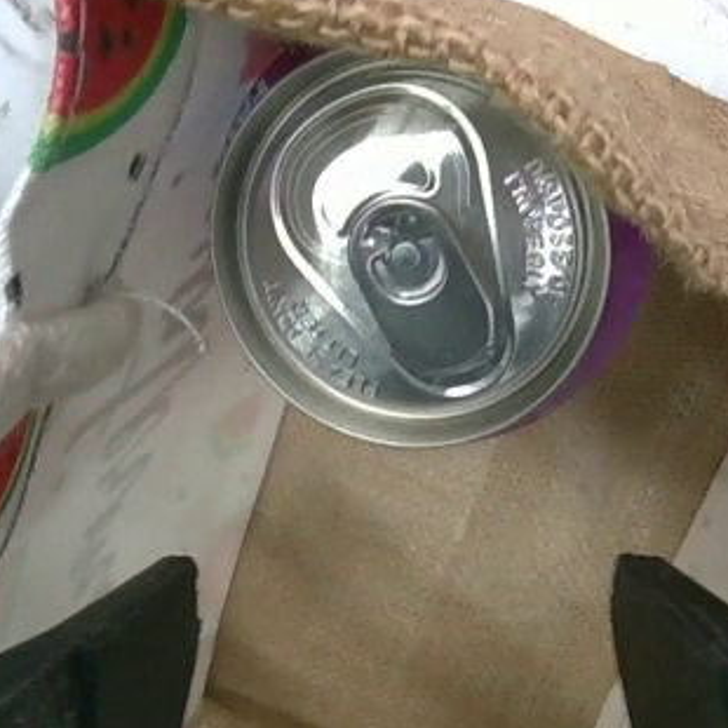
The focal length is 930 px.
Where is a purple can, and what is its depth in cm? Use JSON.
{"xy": [430, 282], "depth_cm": 12.3}
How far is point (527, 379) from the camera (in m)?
0.126
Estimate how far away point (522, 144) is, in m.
0.116
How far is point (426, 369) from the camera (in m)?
0.127
